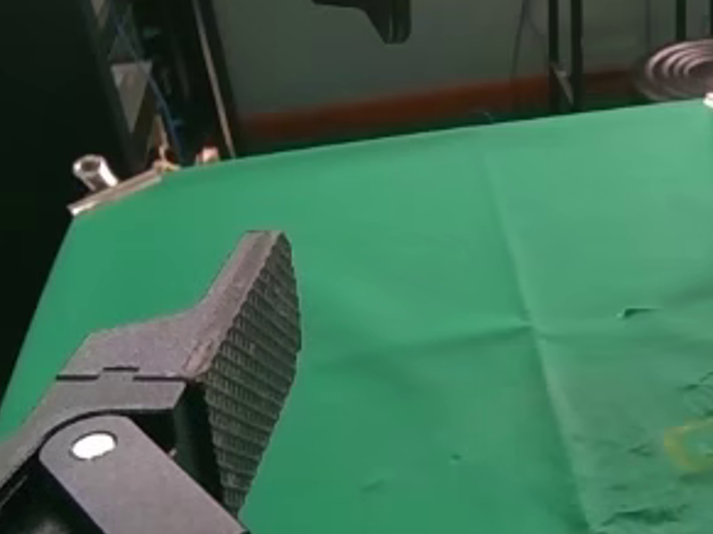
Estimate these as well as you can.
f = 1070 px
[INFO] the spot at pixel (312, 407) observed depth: 25.2 in
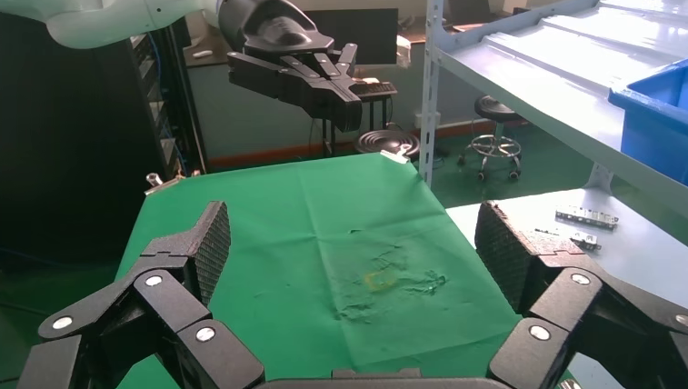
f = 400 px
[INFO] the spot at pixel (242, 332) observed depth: 20.2 in
